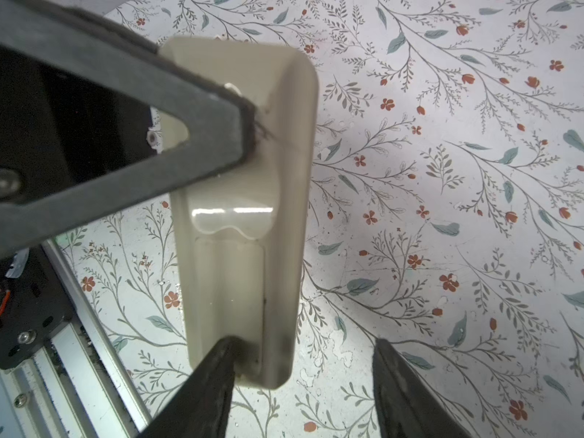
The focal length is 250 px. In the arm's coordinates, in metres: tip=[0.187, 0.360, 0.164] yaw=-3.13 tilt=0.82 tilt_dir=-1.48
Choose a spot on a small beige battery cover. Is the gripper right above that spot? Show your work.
Small beige battery cover: pixel (238, 215)
Going straight down, the gripper lands at: (314, 326)
Gap right in the image ≈ -0.017 m
Gap up in the image ≈ 0.042 m
Image right, in the arm's axes = (cos(yaw), sin(yaw)) = (cos(-3.13), sin(-3.13)) = (-1.000, -0.012)
Image up, in the arm's axes = (-sin(yaw), cos(yaw)) = (0.012, -1.000)
Move = gap right · image right + gap up · image up = -0.017 · (-1.000, -0.012) + 0.042 · (0.012, -1.000) = (0.018, -0.042) m
Target = tip + move = (0.187, 0.360) + (0.018, -0.042) = (0.205, 0.318) m
Distance to move = √(0.018² + (-0.042)²) = 0.046 m
Lined up (within 0.02 m)? 0.046 ≥ 0.02, so no
